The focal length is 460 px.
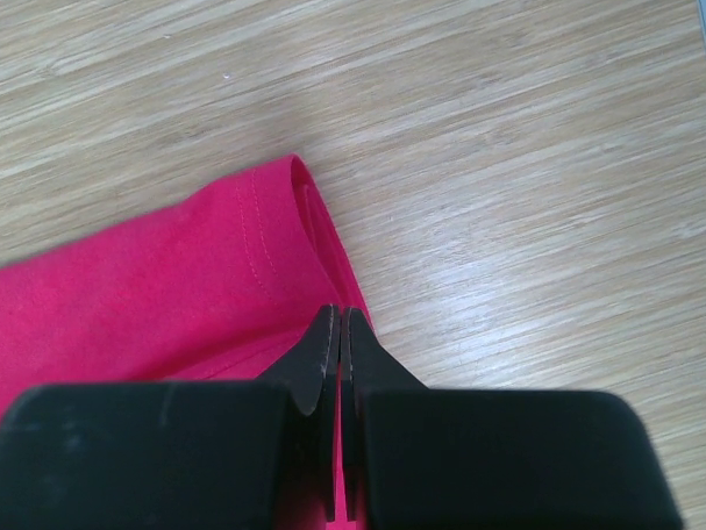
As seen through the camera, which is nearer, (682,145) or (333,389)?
(333,389)

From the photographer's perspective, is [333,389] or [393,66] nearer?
[333,389]

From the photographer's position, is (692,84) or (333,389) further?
(692,84)

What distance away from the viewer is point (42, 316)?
0.18 m

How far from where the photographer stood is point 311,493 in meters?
0.06

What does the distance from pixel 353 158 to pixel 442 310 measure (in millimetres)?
71

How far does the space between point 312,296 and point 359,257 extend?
0.082 ft

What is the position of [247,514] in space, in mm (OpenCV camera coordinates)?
(-7, 17, 31)

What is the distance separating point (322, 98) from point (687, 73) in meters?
0.14

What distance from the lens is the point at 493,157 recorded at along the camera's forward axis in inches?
6.98

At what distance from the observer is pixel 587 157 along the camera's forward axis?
6.98 inches

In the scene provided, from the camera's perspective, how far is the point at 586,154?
0.581ft

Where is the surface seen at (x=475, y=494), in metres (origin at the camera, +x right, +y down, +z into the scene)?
(0.008, 0.015, 0.030)

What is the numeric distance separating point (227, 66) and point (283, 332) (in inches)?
4.19

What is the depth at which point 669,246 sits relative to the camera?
7.20 inches

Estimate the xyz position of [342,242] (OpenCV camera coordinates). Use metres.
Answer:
(-0.004, -0.009, 0.182)

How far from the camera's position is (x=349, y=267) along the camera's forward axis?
181 millimetres

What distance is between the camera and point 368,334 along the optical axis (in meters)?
0.11

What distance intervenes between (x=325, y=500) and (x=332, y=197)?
12.5 cm

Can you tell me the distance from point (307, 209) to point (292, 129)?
32mm

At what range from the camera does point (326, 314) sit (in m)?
0.13
